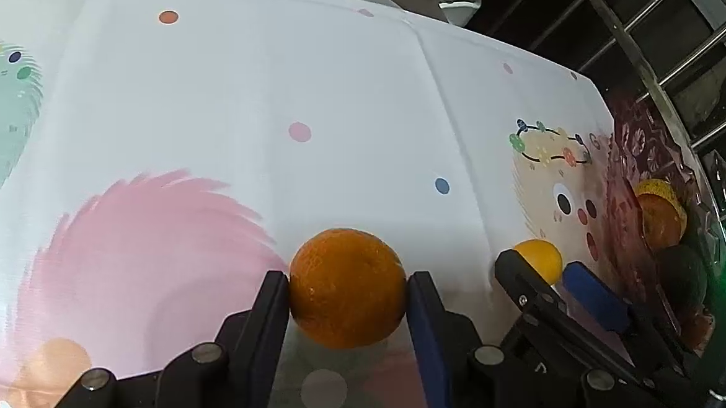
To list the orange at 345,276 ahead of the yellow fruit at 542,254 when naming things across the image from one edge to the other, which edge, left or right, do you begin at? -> left
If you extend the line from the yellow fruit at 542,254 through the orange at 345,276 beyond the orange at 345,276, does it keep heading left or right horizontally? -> left
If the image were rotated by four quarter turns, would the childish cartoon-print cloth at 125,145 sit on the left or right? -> left
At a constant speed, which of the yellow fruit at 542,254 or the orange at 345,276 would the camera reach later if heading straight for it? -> the yellow fruit
